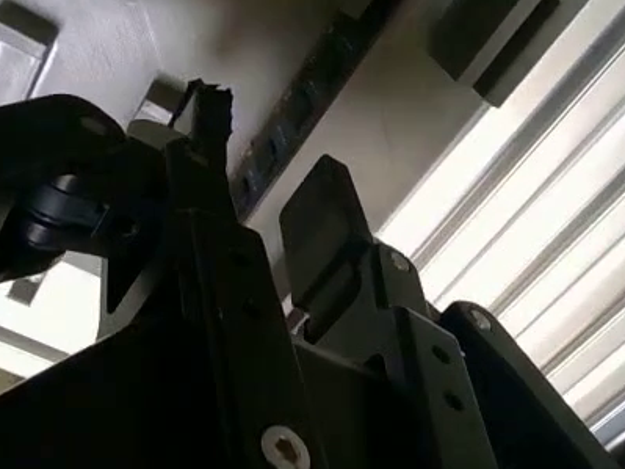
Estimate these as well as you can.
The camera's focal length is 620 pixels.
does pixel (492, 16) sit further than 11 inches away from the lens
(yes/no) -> no
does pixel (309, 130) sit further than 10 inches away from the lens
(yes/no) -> no
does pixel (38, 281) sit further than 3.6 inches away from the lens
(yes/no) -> yes
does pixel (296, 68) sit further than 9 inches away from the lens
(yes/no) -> no
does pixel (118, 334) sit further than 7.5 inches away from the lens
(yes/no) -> no
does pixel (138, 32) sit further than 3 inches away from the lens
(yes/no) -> yes
